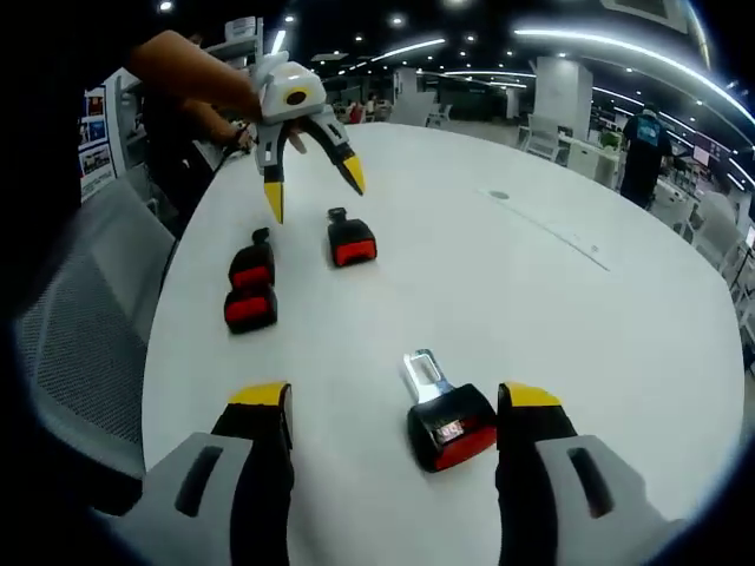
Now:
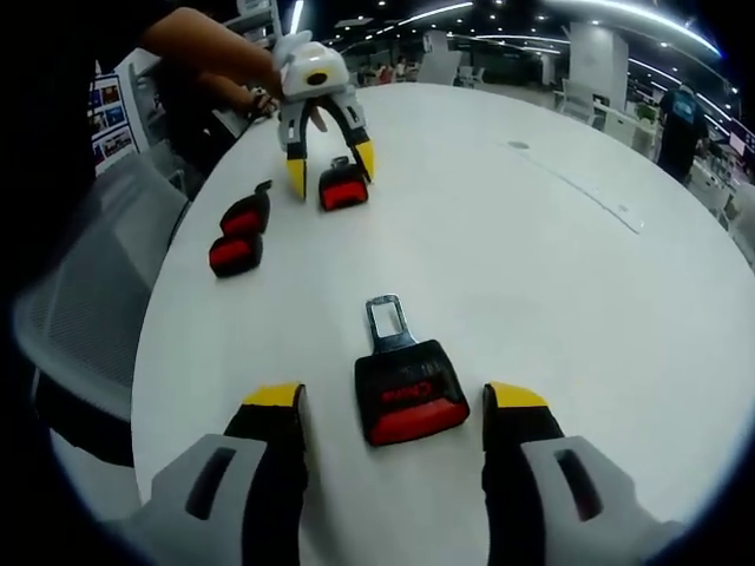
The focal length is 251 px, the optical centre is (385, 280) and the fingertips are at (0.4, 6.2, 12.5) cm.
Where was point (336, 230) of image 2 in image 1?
[349, 286]
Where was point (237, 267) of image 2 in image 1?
[254, 323]
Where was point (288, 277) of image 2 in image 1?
[311, 334]
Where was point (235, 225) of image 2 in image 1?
[245, 279]
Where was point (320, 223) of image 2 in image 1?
[332, 279]
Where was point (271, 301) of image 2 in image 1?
[298, 358]
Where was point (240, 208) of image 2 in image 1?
[245, 259]
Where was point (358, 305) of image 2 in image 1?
[388, 360]
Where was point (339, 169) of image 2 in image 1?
[343, 223]
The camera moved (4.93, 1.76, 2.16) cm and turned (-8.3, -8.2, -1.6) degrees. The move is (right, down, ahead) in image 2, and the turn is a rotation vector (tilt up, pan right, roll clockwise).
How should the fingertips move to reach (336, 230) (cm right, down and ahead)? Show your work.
In image 1: (349, 286)
Lens distortion: small
Without the rotation = (349, 286) rotated by (8.3, 8.2, 1.6) degrees = (385, 249)
Shift in x = 385 - 336 = 49 px
Pixels from centre = 385 - 385 = 0 px
Depth = (focal length * move right - pixels from centre * move ahead) / shift = (251 * 4.93 - 0 * 2.16) / 49 = (1237.43 - 0) / 49 = 1237.43 / 49 = 25.3 cm
Right of the camera ≈ -5.1 cm
Down from the camera ≈ -5.2 cm
From the fingertips = (right, down, depth) - fingertips = (-5.1, -5.2, 25.3) - (0.4, 6.2, 12.5) = (-5.5, -11.4, 12.8) cm
If I closed now, would that point be between the fingertips? no
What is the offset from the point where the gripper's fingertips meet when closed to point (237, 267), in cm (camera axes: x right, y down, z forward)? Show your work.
In image 1: (254, 323)
Lens distortion: too large to triangulate
Depth by eye ≈ 21.0 cm
Right of the camera ≈ -14.2 cm
Down from the camera ≈ -1.3 cm
From the fingertips = (right, down, depth) - fingertips = (-14.2, -1.3, 21.0) - (0.4, 6.2, 12.5) = (-14.6, -7.5, 8.5) cm
If I closed now, would that point be between the fingertips? no
